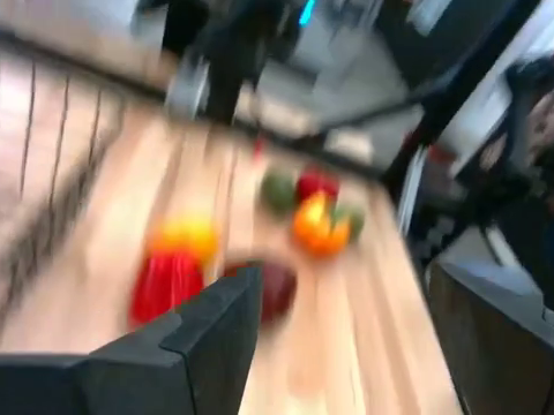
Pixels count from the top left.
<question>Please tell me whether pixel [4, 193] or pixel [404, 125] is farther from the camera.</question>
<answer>pixel [404, 125]</answer>
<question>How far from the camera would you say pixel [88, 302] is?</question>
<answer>roughly 35.9 centimeters</answer>
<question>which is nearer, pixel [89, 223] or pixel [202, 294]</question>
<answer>pixel [202, 294]</answer>
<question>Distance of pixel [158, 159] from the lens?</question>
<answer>roughly 54.1 centimeters</answer>
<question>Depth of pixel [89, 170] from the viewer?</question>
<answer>roughly 47.6 centimeters</answer>
